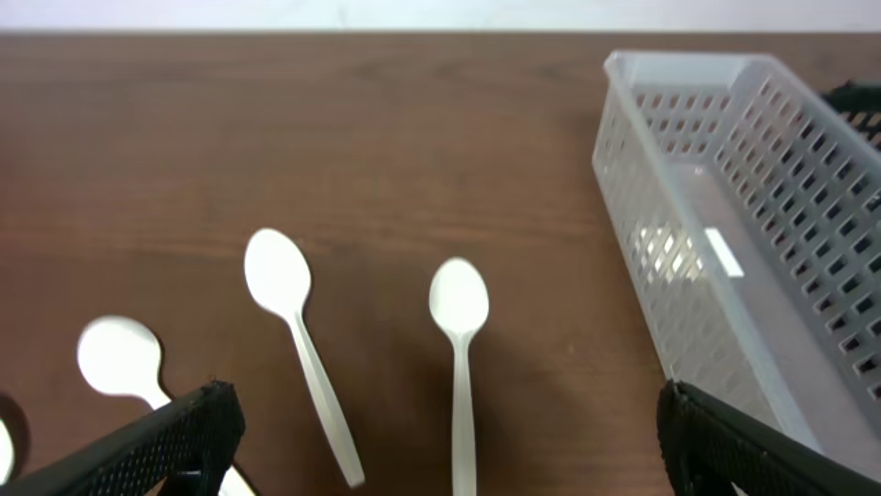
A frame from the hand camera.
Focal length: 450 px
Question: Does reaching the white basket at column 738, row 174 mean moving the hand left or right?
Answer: right

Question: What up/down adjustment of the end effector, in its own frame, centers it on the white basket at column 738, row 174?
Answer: 2.9 cm down

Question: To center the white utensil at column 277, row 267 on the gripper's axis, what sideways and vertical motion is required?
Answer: 10.7 cm to the left / 6.6 cm down

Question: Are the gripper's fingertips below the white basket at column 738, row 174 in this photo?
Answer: yes

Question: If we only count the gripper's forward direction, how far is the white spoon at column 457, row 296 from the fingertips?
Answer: approx. 17.2 cm

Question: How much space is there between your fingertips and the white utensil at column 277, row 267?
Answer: approx. 22.2 cm

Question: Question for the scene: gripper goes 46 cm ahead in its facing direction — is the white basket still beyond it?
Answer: no

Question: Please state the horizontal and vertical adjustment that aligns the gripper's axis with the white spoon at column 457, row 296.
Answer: 0.9 cm to the right / 8.0 cm down

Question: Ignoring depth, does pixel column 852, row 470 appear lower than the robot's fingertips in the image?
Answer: yes

